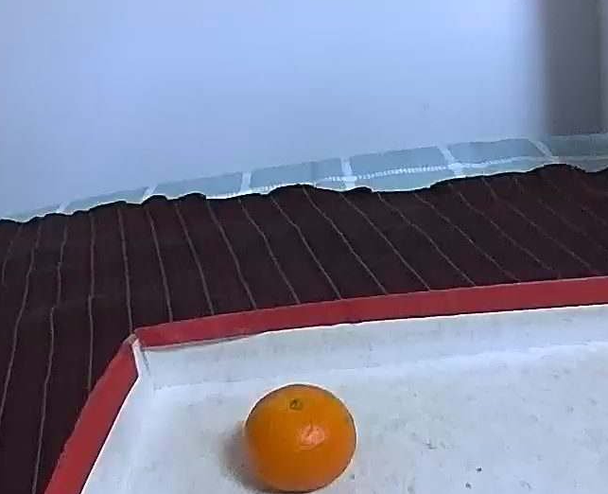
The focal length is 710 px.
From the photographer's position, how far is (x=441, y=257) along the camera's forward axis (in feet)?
1.389

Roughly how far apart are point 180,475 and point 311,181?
0.360 metres

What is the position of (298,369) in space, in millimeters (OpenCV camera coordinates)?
(-3, 56, 321)

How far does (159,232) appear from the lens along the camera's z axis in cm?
52.2

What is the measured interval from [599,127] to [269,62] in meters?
0.412

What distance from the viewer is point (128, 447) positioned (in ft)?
0.926

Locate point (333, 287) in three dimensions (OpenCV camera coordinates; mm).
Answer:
(17, 23, 407)

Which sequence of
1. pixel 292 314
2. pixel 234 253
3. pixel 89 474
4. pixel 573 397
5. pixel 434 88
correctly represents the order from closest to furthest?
1. pixel 89 474
2. pixel 573 397
3. pixel 292 314
4. pixel 234 253
5. pixel 434 88

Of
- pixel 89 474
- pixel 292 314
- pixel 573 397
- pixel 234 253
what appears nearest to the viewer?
pixel 89 474

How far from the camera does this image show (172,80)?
33.85 inches

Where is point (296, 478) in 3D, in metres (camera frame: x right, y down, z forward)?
(-0.003, 0.083, 0.246)

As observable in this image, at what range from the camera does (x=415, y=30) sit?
31.86 inches

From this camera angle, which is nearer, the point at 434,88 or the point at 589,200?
the point at 589,200

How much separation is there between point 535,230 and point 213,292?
210 mm

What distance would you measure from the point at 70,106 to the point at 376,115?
1.284ft

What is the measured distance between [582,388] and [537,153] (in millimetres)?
355

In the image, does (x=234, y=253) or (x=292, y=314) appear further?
(x=234, y=253)

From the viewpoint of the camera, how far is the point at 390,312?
1.030 ft

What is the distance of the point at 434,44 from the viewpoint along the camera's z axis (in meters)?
0.813

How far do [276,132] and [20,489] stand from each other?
2.155 feet

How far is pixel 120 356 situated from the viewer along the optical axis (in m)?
0.301

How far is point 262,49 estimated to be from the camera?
83.5cm
